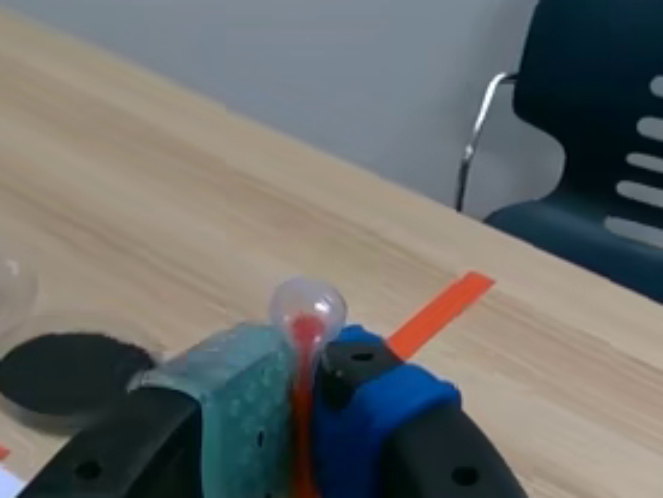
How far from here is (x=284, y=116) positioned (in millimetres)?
1355

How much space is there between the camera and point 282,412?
0.390 ft

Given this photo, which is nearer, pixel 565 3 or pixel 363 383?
pixel 363 383

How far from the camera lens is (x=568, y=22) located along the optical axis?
46.15 inches

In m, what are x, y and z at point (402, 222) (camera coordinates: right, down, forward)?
(0.052, -0.018, 0.686)

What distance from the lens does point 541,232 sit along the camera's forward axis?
1266 mm

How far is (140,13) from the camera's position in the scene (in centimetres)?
126.2

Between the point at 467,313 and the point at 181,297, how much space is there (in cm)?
18.0

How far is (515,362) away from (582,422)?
5.9 cm

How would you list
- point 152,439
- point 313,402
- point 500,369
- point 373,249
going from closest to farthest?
1. point 152,439
2. point 313,402
3. point 500,369
4. point 373,249

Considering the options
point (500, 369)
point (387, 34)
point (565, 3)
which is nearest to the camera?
point (500, 369)

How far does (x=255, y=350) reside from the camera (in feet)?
0.379

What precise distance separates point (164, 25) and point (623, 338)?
0.858 meters

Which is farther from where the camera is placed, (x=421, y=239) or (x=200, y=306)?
(x=421, y=239)

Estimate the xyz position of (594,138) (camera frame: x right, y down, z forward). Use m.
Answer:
(0.349, -0.145, 1.246)

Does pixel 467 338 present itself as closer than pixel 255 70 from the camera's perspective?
Yes

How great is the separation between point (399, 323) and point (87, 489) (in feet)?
1.650

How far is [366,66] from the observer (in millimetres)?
1312

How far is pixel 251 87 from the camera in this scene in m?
1.330

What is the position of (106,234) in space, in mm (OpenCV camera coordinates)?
(-144, -8, 623)

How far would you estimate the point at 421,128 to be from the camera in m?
1.362

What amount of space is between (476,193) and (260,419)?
1301 mm

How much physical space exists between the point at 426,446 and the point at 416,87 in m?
1.264
